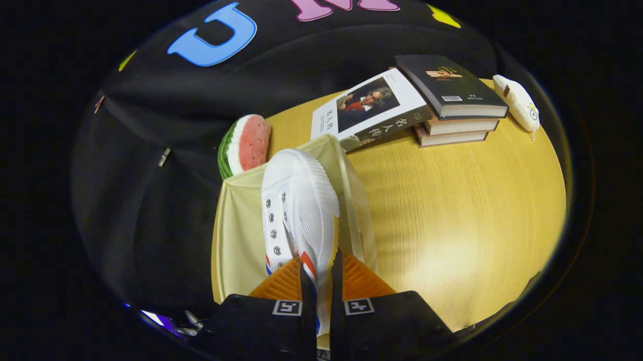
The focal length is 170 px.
Judge whether the white shoe near [300, 202] lies more than 3 in away from the camera. Yes or no?

yes

Tell me the distance between pixel [318, 130] and pixel [411, 240].

~13.4 in

Given the opened storage box near [234, 222] and pixel [387, 178], return the one closer to the camera.

the opened storage box near [234, 222]

what's the real distance the opened storage box near [234, 222] to the white shoe near [300, 202]

~7.1 in

Between pixel [461, 250] and pixel [415, 87], how far is it?

~15.0 in

is pixel [411, 240] closer than 20 in to the camera
Yes or no?

yes

Pixel [459, 154] is how far from the camera?

~10.4 in

